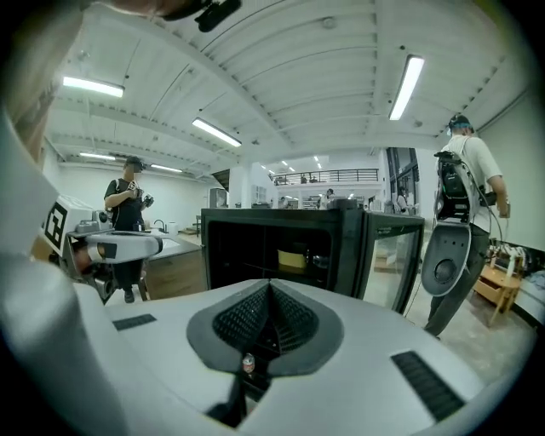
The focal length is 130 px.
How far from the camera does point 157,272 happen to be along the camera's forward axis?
2.235ft

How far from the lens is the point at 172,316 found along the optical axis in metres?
0.042

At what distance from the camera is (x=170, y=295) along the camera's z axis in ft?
2.442

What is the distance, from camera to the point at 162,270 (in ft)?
2.334

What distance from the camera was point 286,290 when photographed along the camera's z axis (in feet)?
0.284

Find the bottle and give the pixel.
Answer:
(247,364)

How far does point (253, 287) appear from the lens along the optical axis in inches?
3.57

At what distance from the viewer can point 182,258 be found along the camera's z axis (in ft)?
2.864
